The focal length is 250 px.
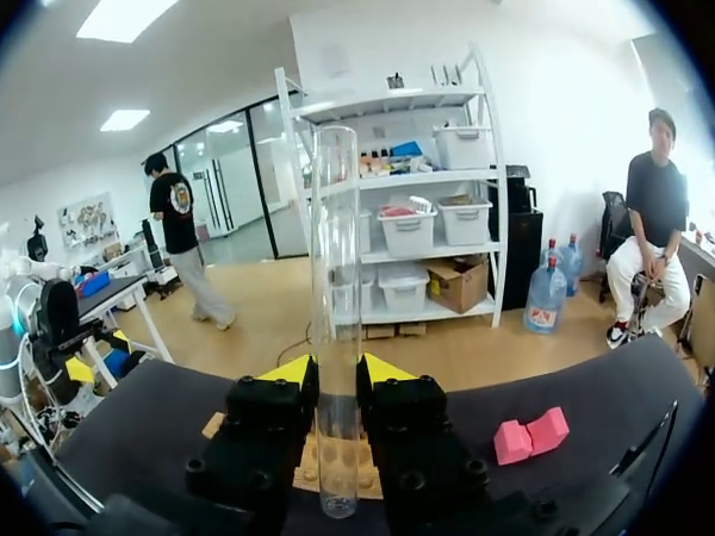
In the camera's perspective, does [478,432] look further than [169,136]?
No

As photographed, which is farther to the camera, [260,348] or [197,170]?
[197,170]

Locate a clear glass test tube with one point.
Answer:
(336, 323)

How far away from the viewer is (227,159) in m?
3.187

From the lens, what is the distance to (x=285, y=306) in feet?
7.446

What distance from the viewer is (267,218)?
340.6 cm

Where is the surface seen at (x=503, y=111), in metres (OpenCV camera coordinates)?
(1.099, -1.147, 1.362)

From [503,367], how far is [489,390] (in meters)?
1.136

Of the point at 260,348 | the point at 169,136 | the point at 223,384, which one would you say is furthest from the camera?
the point at 169,136

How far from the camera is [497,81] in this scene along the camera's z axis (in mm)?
1266

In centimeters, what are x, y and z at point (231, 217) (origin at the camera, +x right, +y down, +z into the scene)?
(-200.7, -81.4, 363.0)

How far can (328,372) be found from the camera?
0.093m

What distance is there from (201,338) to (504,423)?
91.28 inches

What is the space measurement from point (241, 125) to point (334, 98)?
2230mm

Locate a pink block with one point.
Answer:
[534,432]

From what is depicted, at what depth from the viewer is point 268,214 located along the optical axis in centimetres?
337.9

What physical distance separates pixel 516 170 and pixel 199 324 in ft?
10.003

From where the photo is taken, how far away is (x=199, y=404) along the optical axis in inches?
12.42

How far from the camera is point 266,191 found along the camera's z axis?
10.682 feet
